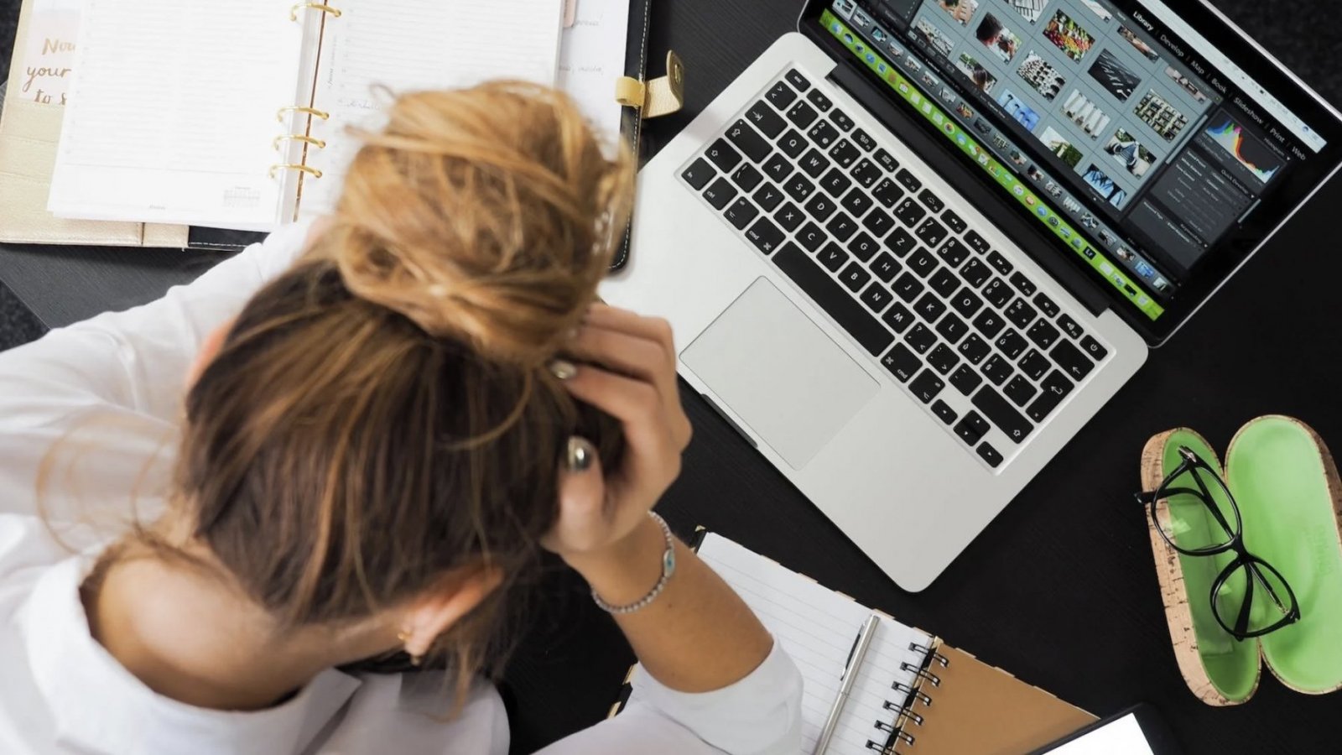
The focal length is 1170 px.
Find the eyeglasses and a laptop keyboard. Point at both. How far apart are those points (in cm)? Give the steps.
Eyeglasses: at (1214, 536), depth ≈ 74.8 cm
Laptop keyboard: at (894, 268), depth ≈ 76.6 cm
Offset in the image plane ≈ 26.6 cm
Depth offset = 76.6 − 74.8 = 1.8 cm
Distance = √(offset in the image plane² + depth offset²) = √(26.6² + 1.8²) = 26.7 cm
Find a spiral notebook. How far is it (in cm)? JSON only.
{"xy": [890, 674], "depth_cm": 71.6}
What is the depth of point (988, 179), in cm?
76.7
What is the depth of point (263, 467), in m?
0.45
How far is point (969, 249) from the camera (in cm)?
76.7
